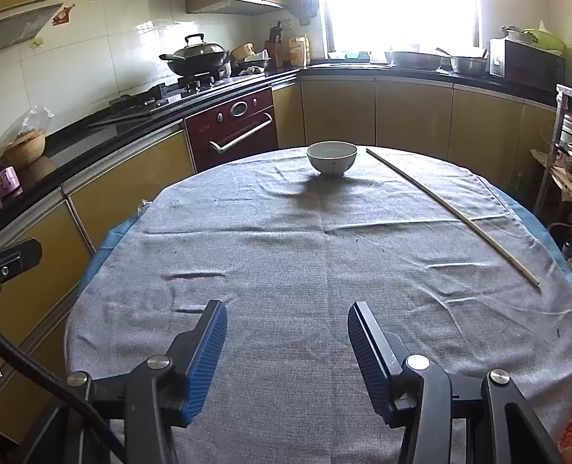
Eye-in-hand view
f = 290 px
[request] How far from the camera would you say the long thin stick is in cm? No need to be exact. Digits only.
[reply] 49
